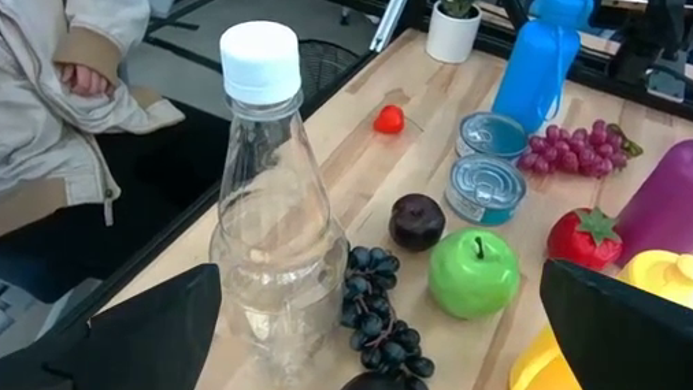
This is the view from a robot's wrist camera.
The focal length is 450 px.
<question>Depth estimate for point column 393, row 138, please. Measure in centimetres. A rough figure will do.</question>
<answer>Somewhere near 59cm.</answer>
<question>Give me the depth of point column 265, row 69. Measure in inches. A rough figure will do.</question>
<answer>Approximately 7in.</answer>
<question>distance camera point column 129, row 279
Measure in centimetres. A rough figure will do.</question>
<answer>42cm, roughly.</answer>
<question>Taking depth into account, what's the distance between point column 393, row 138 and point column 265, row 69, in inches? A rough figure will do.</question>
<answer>roughly 17in</answer>
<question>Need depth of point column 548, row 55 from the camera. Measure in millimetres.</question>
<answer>Roughly 523mm from the viewpoint.</answer>
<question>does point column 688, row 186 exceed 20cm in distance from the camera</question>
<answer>yes</answer>
